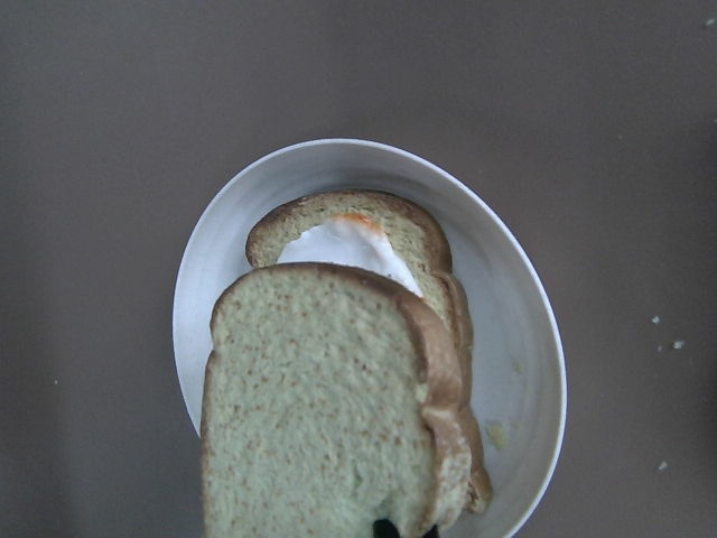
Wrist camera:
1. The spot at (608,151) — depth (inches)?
7.8
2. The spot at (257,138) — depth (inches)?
10.8
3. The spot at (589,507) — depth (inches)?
8.6
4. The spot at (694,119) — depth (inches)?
7.2
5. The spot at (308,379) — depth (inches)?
5.4
